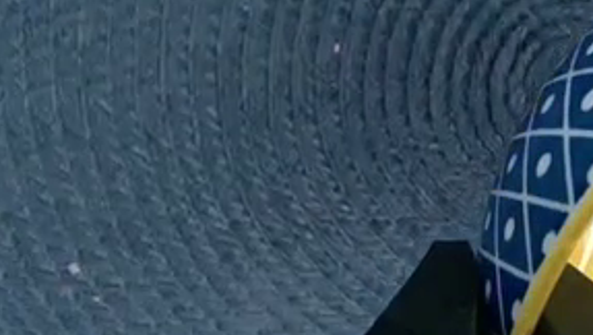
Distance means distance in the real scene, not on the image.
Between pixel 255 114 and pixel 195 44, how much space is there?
0.019 metres

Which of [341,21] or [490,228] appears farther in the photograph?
[341,21]

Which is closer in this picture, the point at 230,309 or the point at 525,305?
the point at 525,305

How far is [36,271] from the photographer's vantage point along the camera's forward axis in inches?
6.04

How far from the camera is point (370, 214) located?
0.159 meters

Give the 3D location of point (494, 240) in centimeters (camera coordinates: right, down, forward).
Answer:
(2.6, 1.0, 8.5)

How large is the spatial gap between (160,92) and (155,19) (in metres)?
0.015

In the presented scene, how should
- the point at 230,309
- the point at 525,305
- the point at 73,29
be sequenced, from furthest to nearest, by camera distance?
the point at 230,309
the point at 73,29
the point at 525,305

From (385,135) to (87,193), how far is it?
64mm

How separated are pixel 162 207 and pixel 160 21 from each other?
40 millimetres

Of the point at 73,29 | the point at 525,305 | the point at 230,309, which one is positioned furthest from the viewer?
the point at 230,309

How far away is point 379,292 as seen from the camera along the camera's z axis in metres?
0.166

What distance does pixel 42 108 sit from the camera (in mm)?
143

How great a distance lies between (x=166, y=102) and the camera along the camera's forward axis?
0.476 feet

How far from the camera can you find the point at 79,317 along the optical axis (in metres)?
0.158

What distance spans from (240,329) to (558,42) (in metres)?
0.102

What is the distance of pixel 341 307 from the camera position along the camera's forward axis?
0.166 meters

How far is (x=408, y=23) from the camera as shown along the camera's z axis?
145 millimetres

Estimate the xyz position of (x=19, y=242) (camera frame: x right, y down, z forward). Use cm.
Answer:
(-5.5, 1.5, 15.1)

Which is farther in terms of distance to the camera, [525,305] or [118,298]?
[118,298]

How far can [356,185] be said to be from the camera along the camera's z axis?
0.156 metres

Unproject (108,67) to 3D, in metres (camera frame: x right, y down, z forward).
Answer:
(-0.036, -0.020, 0.141)
